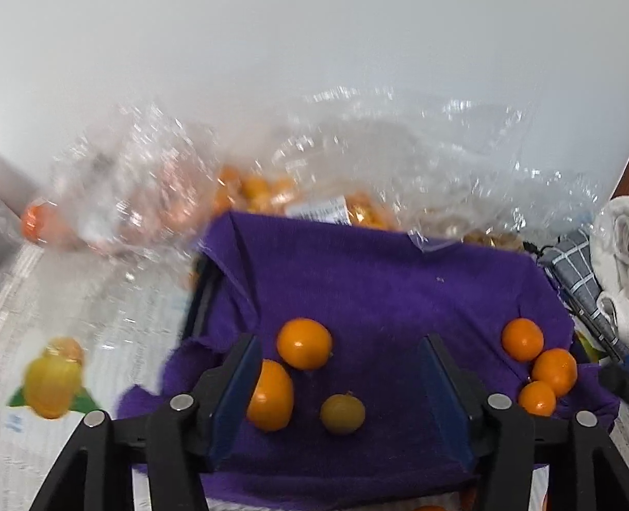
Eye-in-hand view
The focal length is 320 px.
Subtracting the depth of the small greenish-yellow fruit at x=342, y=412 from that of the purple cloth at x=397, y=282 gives 11.7 centimetres.
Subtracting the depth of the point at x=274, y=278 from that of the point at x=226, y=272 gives -3.7 centimetres.
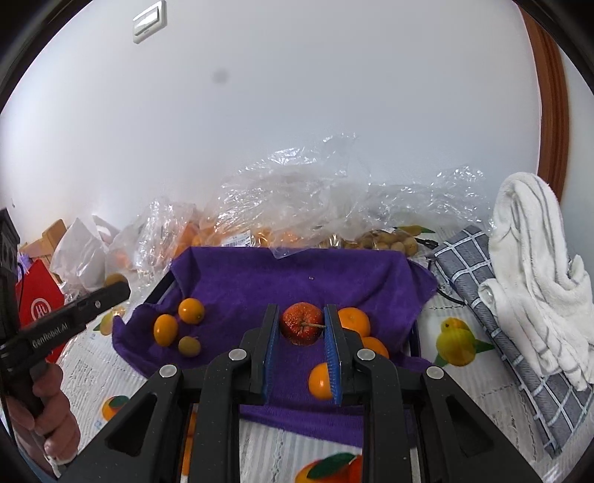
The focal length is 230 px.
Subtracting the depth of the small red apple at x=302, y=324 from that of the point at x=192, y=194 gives 31.1 centimetres.
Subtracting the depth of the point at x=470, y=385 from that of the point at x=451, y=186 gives 9.5 centimetres.
